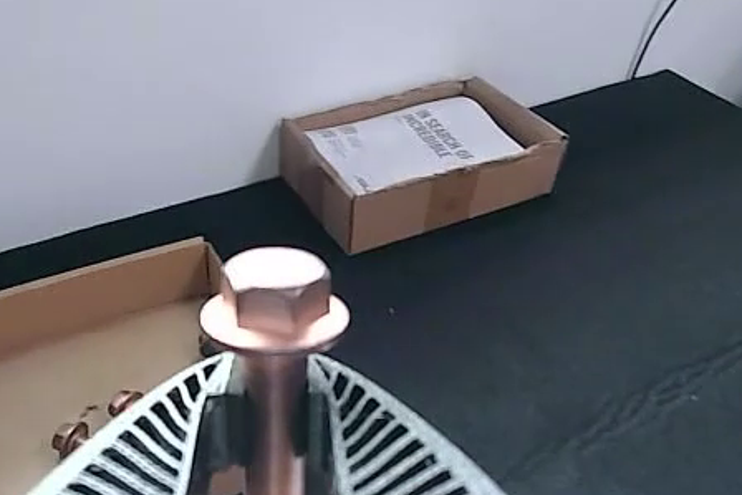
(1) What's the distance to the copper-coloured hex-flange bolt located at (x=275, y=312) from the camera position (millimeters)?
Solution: 114 mm
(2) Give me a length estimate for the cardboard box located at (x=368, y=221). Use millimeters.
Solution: 200 mm
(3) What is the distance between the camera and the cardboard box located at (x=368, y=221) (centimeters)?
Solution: 50 cm
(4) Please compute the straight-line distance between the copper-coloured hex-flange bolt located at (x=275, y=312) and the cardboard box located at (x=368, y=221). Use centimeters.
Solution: 39 cm
